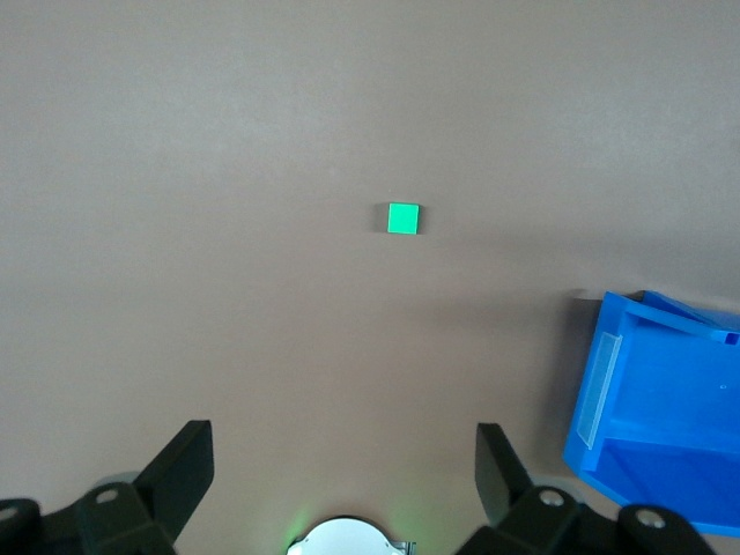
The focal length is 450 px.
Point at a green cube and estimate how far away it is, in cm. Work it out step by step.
Location: (401, 214)
Edge pixels: (389, 217), (418, 219)
Apparent span = √((418 - 389)² + (219 - 217)²) = 29 px
Real span ≈ 3.6 cm
Depth = focal length · real span / apparent span = 450 · 3.6 / 29 = 55.9 cm
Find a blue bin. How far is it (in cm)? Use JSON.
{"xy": [653, 436], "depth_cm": 63.3}
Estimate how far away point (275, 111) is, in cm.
55.8
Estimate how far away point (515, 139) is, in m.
0.554
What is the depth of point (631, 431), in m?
0.633
